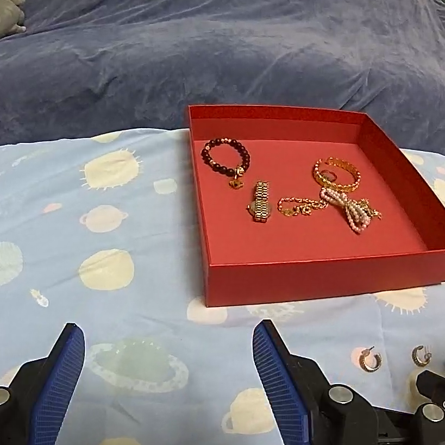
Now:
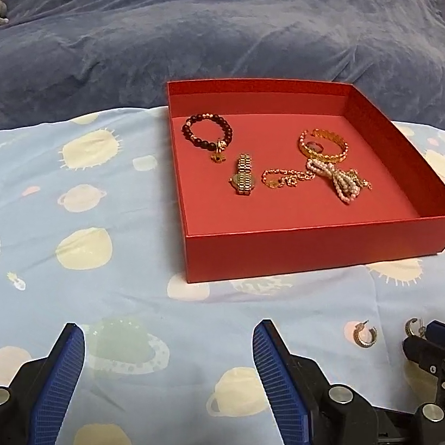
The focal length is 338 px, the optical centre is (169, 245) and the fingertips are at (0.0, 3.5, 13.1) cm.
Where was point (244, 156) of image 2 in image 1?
[261, 183]
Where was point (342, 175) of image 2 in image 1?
[353, 205]
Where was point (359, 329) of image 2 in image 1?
[365, 354]
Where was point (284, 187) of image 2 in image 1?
[299, 216]
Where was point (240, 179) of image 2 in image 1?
[257, 206]
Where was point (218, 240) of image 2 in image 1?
[239, 269]
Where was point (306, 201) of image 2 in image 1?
[319, 230]
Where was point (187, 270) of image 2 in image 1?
[206, 294]
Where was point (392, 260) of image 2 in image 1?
[398, 289]
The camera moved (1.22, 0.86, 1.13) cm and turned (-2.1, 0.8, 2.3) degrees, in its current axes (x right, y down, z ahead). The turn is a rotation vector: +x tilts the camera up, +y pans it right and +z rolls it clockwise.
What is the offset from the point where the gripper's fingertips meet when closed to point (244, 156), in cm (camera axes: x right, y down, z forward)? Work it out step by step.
Match in image 1: (261, 183)
Lens distortion: too large to triangulate
Depth by eye ≈ 31.0 cm
Right of the camera ≈ 7.2 cm
Down from the camera ≈ -8.6 cm
Offset = (right, down, depth) - fingertips = (7.2, -8.6, 31.0) - (0.0, 3.5, 13.1) = (7.2, -12.1, 17.9) cm
Would closing now pinch that exact spot? no
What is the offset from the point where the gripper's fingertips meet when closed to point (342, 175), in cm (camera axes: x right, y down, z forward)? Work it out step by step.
Match in image 1: (353, 205)
Lens distortion: too large to triangulate
Depth by eye ≈ 28.2 cm
Right of the camera ≈ 16.1 cm
Down from the camera ≈ -6.6 cm
Offset = (right, down, depth) - fingertips = (16.1, -6.6, 28.2) - (0.0, 3.5, 13.1) = (16.1, -10.1, 15.1) cm
Would closing now pinch that exact spot? no
